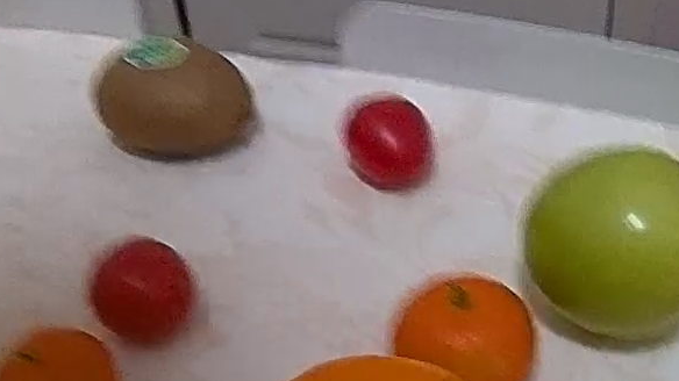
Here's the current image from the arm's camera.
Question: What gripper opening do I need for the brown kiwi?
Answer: 4.3 cm

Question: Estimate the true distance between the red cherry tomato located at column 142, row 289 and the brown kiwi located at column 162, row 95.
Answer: 9.1 cm

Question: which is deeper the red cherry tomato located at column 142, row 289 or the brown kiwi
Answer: the brown kiwi

